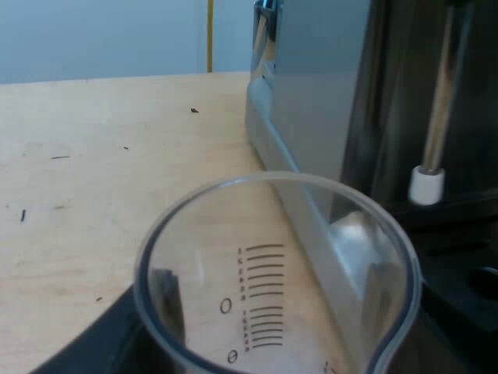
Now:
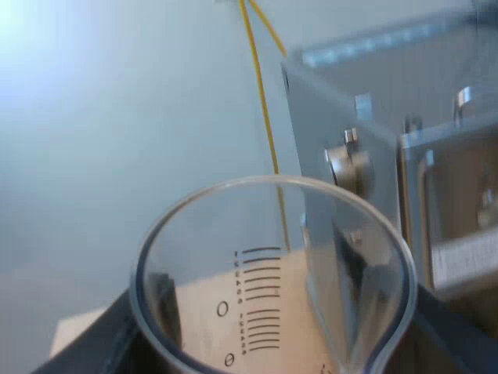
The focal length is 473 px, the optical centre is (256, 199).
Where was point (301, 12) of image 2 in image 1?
out of view
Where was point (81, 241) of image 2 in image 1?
out of view
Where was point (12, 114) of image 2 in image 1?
out of view
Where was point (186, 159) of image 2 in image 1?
out of view
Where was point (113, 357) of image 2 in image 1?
on the gripper
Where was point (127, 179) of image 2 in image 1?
out of view
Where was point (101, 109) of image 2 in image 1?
out of view
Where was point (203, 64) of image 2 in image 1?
out of view
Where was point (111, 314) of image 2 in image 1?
on the gripper
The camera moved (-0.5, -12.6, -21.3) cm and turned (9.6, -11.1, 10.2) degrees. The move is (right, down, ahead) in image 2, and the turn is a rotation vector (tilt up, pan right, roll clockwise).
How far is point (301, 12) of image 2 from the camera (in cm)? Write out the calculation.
In image 1: out of view, so can't triangulate
Depth by eye ~ 105.8 cm
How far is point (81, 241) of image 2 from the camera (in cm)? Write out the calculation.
In image 1: out of view, so can't triangulate
Depth by eye ~ 112.8 cm
